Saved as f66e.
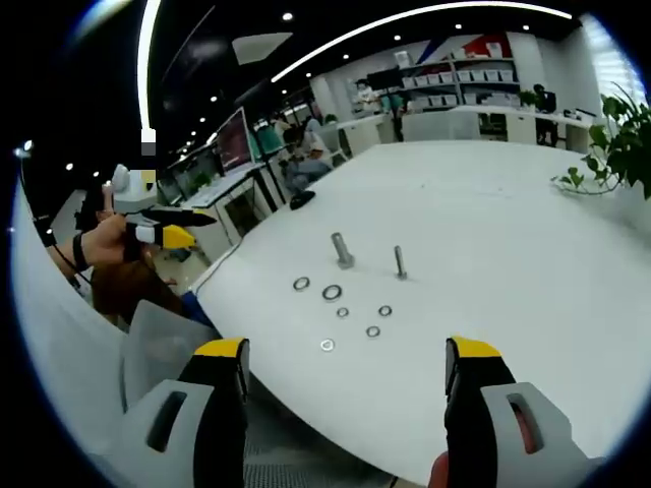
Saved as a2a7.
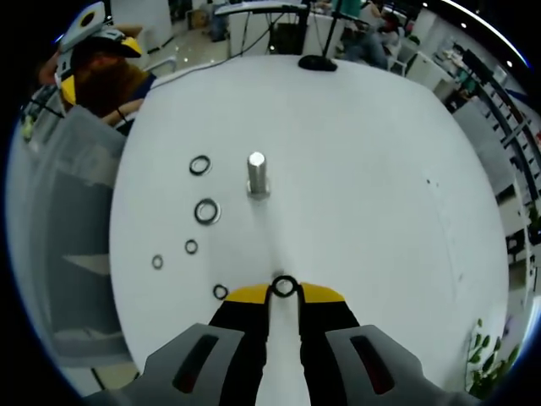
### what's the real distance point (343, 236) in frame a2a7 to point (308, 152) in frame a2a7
The direct distance between point (343, 236) in frame a2a7 and point (308, 152) in frame a2a7 works out to 5.2 inches.

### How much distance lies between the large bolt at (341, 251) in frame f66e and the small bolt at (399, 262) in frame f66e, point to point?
The actual distance between the large bolt at (341, 251) in frame f66e and the small bolt at (399, 262) in frame f66e is close to 4.3 inches.

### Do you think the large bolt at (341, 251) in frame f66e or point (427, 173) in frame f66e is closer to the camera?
When the large bolt at (341, 251) in frame f66e and point (427, 173) in frame f66e are compared by distance to the camera, the closer is the large bolt at (341, 251) in frame f66e.

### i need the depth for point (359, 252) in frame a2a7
The distance from the camera to point (359, 252) in frame a2a7 is 8.2 inches.

